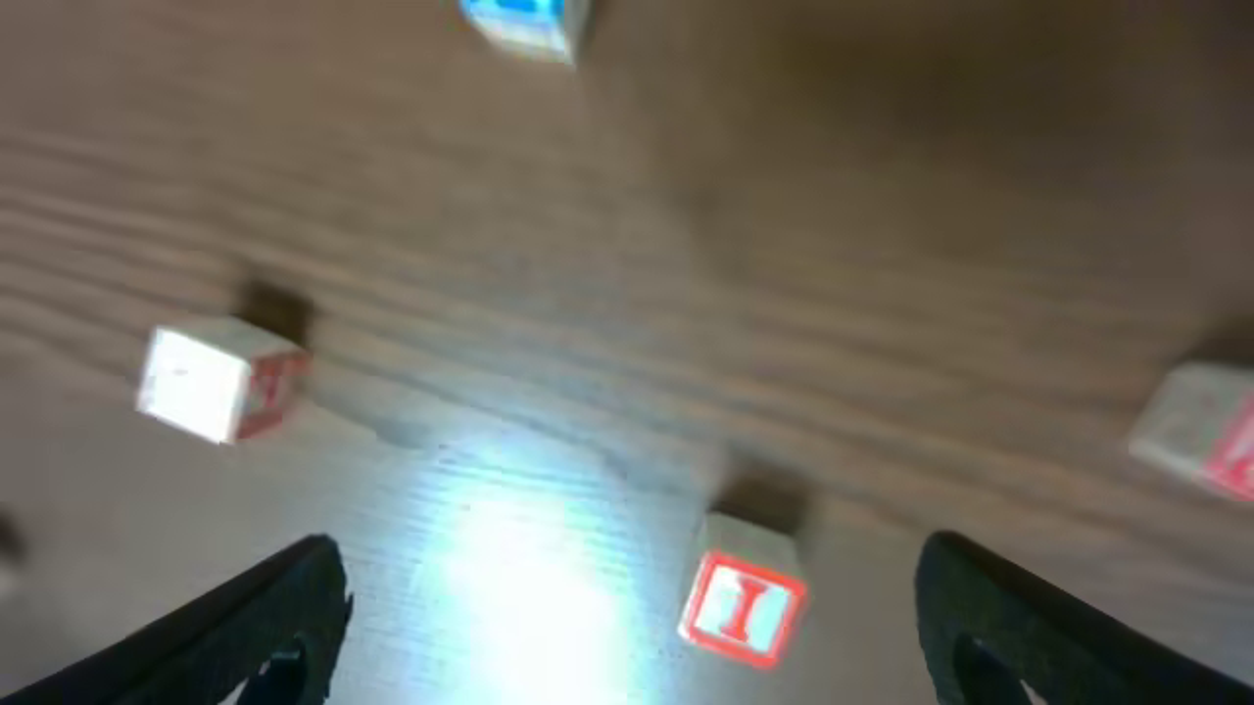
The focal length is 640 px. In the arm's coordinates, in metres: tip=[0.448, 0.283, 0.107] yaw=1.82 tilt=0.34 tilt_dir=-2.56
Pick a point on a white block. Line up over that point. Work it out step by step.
White block: pixel (1196, 427)
Going straight down, the gripper lands at: (663, 417)
Offset right in the picture ≈ 0.147 m
Offset up in the picture ≈ 0.006 m
Picture right, in the arm's axes = (cos(yaw), sin(yaw)) = (cos(1.82), sin(1.82)) = (-0.247, 0.969)
Picture up, in the arm's axes = (-sin(yaw), cos(yaw)) = (-0.969, -0.247)
Move = offset right × picture right + offset up × picture up = 0.147 × (-0.247, 0.969) + 0.006 × (-0.969, -0.247) = (-0.042, 0.141) m
New position = tip + move = (0.448, 0.283) + (-0.042, 0.141) = (0.406, 0.424) m
Distance to move = √((-0.042)² + 0.141²) = 0.147 m
Lined up to begin with (within 0.02 m)? 0.147 ≥ 0.02, so no
